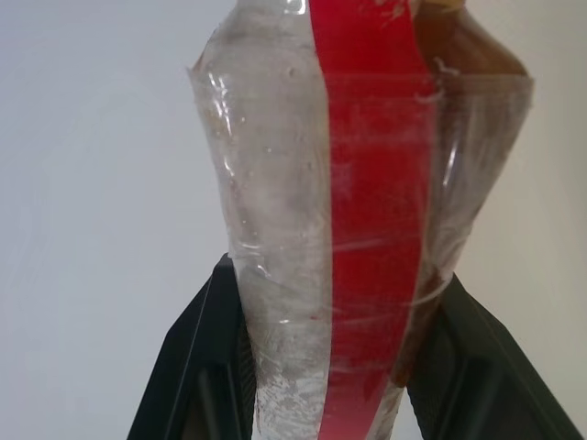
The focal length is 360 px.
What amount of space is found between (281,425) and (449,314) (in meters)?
0.046

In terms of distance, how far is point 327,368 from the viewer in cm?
6.9

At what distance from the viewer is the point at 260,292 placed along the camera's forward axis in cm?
6.7

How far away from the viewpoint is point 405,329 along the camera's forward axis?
66 mm

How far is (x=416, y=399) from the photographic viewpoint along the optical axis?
0.073 meters

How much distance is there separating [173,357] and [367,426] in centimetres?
4.5

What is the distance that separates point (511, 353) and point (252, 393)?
52 millimetres

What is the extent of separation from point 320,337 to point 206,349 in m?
0.020

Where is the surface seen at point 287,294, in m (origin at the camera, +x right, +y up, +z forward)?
(-0.001, -0.013, 0.064)

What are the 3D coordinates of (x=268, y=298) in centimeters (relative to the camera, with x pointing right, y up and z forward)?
(-0.4, -1.4, 6.6)

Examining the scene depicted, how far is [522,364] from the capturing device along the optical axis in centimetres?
6.5

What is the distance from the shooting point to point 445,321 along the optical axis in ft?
0.207

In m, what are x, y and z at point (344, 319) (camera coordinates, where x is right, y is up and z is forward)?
(0.009, -0.017, 0.064)

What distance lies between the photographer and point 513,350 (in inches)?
2.58

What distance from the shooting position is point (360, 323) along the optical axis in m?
0.064

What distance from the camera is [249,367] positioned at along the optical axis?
0.242 ft

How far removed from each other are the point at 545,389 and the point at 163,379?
0.220ft
